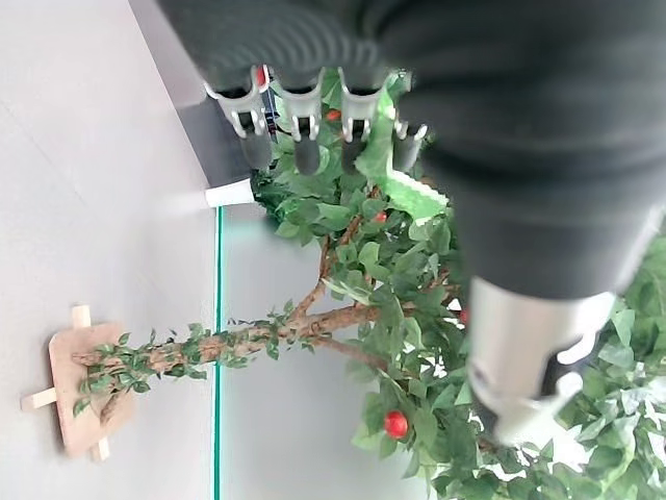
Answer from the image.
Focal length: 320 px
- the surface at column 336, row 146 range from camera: 48.1 cm
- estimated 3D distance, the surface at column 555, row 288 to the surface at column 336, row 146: 45.9 cm
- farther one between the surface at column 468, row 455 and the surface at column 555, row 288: the surface at column 468, row 455
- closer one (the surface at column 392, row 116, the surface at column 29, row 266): the surface at column 392, row 116
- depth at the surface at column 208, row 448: 92.5 cm
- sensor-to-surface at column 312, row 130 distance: 14.5 cm
